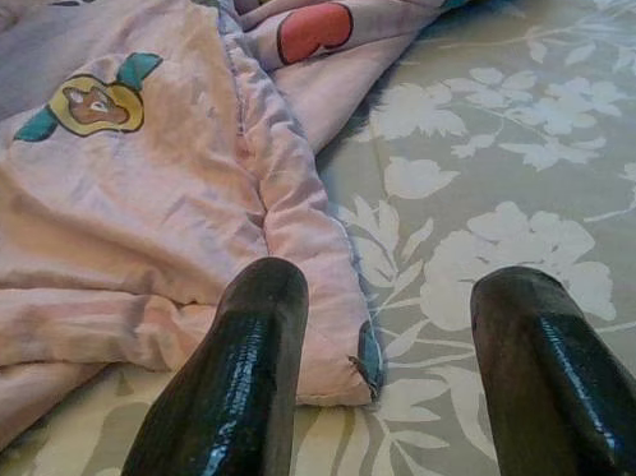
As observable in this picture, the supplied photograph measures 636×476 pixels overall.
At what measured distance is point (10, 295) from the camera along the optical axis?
29.2 centimetres

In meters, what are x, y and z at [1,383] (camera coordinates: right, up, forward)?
(-0.160, -0.074, 0.267)

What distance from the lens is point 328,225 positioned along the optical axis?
325mm

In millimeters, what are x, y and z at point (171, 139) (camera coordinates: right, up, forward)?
(-104, 69, 378)

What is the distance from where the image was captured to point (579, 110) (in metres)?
0.386

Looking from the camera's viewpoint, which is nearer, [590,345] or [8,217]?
[590,345]

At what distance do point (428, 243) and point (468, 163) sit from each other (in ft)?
0.269

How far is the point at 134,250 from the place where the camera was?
305 mm

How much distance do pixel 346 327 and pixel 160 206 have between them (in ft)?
0.487

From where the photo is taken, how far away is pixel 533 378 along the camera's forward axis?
70 millimetres

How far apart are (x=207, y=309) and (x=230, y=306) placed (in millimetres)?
204

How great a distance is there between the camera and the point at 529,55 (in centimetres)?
45.0

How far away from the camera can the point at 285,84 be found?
423mm

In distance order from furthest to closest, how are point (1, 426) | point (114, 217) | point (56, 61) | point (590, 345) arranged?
1. point (56, 61)
2. point (114, 217)
3. point (1, 426)
4. point (590, 345)

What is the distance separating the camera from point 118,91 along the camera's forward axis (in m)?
0.418

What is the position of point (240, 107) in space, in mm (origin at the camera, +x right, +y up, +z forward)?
(-53, 90, 367)

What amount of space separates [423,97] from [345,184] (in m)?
0.121

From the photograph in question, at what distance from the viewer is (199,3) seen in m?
0.417

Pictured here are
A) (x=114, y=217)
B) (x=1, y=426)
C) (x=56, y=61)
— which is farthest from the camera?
(x=56, y=61)

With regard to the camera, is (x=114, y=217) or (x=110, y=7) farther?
(x=110, y=7)

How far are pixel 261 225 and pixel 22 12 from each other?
50.3 centimetres

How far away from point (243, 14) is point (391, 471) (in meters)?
0.419

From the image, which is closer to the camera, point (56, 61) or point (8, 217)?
point (8, 217)
